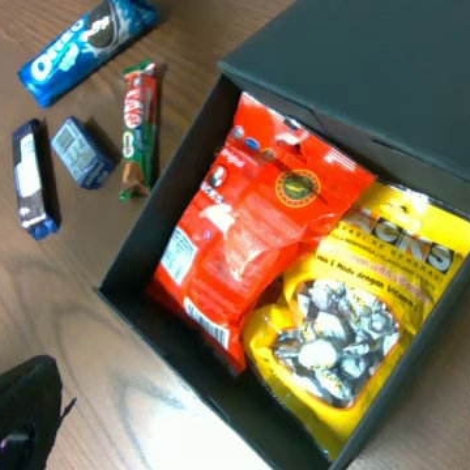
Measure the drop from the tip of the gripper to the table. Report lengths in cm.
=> 21.1 centimetres.
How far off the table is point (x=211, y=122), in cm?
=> 6.4 centimetres.
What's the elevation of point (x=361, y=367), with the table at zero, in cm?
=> 4.4 centimetres.
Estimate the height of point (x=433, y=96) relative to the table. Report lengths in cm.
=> 6.4 centimetres.
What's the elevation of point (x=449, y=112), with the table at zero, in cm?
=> 6.7 centimetres.
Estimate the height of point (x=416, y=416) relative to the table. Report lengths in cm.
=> 0.0 centimetres.
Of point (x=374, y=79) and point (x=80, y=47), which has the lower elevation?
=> Point (x=80, y=47).
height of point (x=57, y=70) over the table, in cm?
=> 3.2 centimetres.
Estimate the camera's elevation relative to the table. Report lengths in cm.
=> 30.1 centimetres.
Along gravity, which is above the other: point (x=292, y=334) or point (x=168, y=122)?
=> Point (x=292, y=334).
